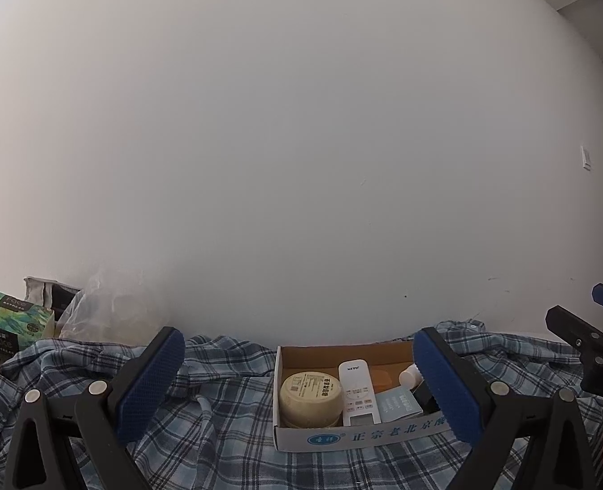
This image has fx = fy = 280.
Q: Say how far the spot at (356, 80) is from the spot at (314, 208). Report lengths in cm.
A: 26.7 cm
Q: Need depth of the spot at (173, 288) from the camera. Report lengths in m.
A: 0.438 m
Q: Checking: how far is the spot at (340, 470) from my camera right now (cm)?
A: 19.3 cm
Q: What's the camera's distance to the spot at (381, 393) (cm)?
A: 29.6 cm
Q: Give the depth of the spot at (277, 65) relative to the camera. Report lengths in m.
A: 0.428 m
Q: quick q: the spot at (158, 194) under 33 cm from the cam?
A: no
